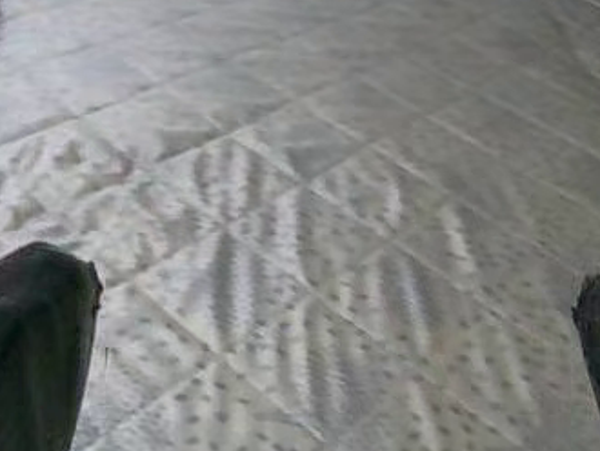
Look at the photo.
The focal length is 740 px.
Checking the surface at <451, 80> against the surface at <295, 150>, the one with less depth is the surface at <295, 150>.
The range from the camera to the surface at <279, 164> is 693 mm.
The surface at <33, 213> is at a depth of 595 mm.
The surface at <353, 31> is at a depth of 910 mm.
In this photo, of the surface at <550, 433> and the surface at <388, 202>, the one closer to the camera is the surface at <550, 433>.
As the crow flies, the surface at <295, 150> to the surface at <353, 31> is 264 mm.
